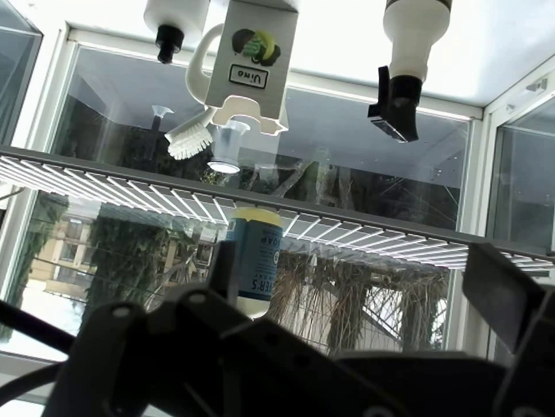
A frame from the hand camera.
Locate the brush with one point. x=190, y=141
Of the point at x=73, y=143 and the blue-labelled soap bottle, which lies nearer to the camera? the blue-labelled soap bottle
